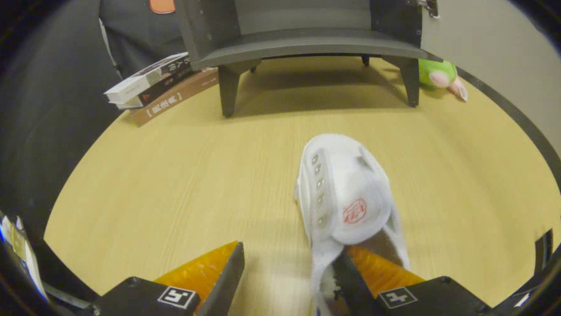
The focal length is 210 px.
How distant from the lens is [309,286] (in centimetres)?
14.0

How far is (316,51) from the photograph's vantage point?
248 millimetres

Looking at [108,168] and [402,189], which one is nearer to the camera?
[402,189]

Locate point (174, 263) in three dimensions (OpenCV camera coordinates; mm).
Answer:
(-108, 118, 162)

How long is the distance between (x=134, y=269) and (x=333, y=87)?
19.39 inches

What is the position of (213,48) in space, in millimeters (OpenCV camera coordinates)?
(-112, -210, 288)

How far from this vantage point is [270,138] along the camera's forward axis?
0.975ft

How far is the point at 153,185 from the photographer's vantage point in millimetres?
251

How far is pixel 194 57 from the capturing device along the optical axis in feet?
0.800

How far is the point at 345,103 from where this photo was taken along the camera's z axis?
0.356 m

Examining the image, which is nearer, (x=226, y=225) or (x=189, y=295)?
(x=189, y=295)

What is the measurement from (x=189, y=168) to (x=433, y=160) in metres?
0.334

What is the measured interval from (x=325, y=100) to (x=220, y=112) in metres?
0.203

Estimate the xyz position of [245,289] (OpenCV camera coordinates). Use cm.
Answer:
(-3.1, 12.8, 14.2)

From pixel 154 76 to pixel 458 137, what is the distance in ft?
2.041

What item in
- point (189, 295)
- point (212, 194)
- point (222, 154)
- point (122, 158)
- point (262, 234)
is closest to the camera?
point (189, 295)

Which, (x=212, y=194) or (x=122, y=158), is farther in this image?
(x=122, y=158)

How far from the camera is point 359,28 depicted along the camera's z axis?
0.417m

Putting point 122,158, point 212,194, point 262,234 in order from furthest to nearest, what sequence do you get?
point 122,158 → point 212,194 → point 262,234

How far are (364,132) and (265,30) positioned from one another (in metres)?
0.409

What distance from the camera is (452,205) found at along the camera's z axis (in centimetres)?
16.8

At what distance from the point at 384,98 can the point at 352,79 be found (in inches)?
4.79

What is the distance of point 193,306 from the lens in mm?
60
